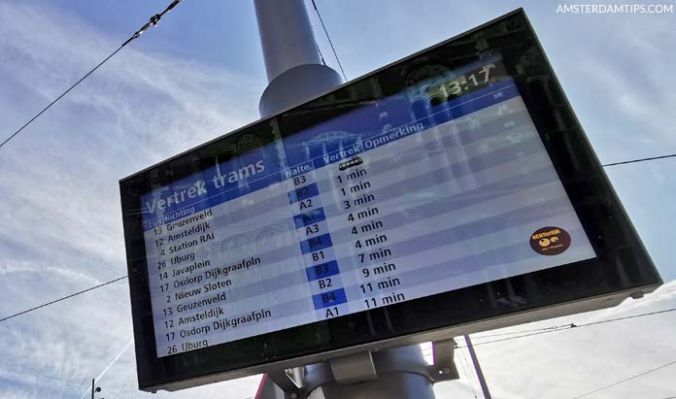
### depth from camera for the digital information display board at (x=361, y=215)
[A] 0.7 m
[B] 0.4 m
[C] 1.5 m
[C]

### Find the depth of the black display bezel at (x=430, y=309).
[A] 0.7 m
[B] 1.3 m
[B]

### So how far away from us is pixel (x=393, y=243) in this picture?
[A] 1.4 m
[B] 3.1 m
[A]

